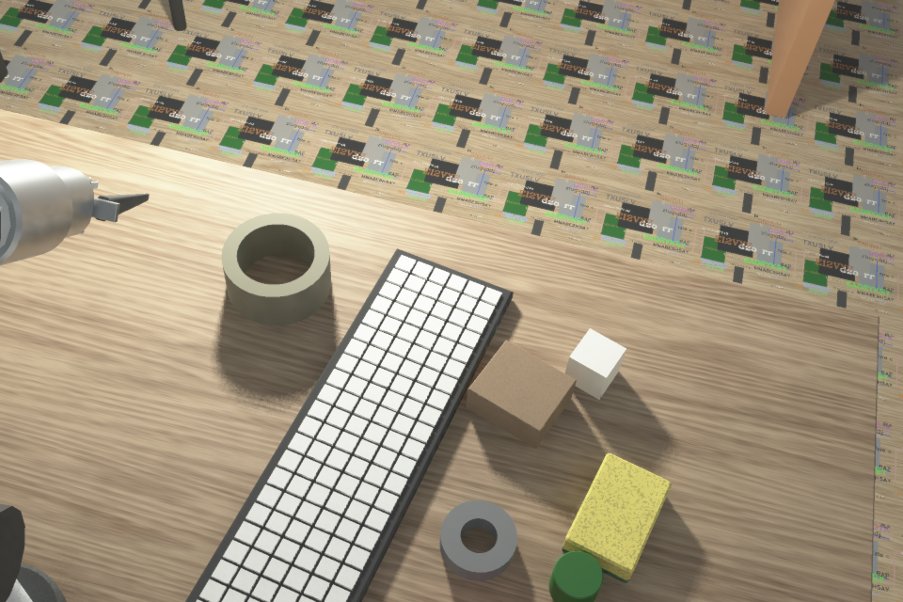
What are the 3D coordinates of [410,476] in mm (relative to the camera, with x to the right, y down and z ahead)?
(-37, 157, 963)

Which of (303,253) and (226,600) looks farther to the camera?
(303,253)

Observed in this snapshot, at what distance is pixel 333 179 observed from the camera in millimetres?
2100

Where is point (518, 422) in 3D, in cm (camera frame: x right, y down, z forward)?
(6.1, 11.1, 98.6)

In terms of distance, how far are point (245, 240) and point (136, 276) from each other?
0.120 meters

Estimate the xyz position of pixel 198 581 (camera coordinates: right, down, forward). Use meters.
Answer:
(-0.211, 0.233, 0.896)

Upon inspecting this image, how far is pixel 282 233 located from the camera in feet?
3.586

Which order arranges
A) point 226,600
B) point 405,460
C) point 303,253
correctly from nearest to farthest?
point 226,600 < point 405,460 < point 303,253

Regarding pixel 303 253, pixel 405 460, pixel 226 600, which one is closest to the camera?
pixel 226 600

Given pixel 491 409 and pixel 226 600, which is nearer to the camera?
pixel 226 600

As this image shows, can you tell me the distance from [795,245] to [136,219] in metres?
1.361

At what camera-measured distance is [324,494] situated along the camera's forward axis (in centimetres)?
94.5

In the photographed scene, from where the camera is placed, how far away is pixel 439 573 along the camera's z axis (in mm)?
926

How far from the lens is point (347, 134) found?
2.172 meters

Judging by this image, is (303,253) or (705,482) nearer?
(705,482)

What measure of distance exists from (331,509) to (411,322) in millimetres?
211

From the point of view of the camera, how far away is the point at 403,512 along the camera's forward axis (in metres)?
0.944

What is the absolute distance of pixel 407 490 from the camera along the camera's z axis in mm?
955

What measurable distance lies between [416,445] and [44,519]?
329 millimetres

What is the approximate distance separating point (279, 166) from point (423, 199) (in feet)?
0.957

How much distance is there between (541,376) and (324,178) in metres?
1.182

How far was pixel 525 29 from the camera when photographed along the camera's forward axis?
2393 mm

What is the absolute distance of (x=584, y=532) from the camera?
0.927 meters
